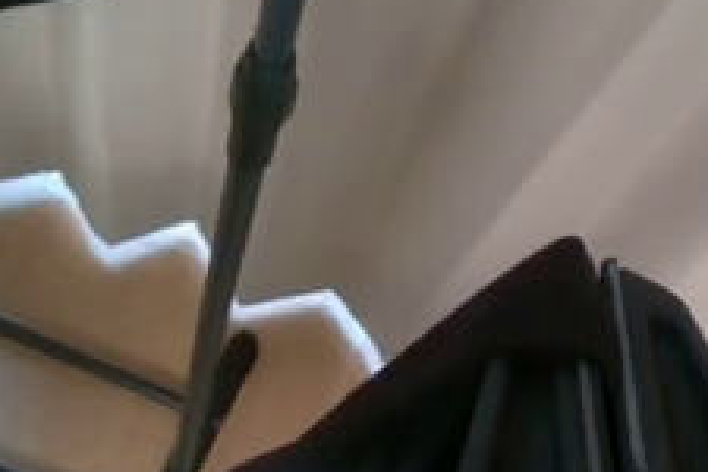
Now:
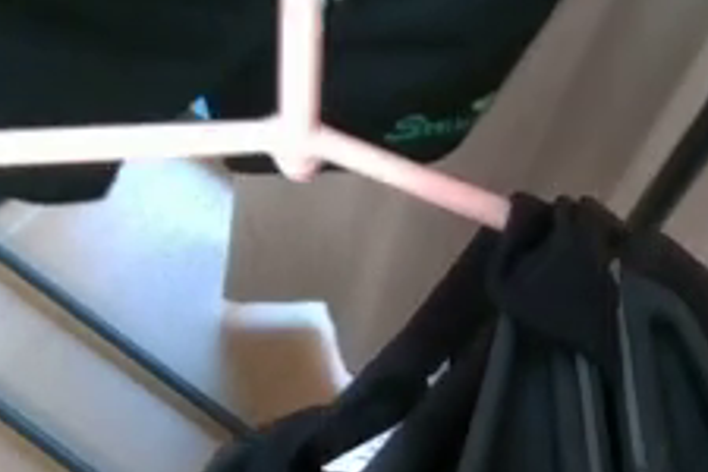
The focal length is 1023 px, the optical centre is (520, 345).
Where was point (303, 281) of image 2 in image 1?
[23, 150]
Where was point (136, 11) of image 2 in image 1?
out of view
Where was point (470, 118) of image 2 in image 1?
out of view
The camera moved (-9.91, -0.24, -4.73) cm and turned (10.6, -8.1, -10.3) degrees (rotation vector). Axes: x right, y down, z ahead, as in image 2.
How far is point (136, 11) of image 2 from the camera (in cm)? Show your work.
Match in image 1: out of view, so can't triangulate
Estimated depth ~ 58.9 cm
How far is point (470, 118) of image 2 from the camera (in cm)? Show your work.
Match in image 1: out of view, so can't triangulate
Estimated depth ~ 89.4 cm
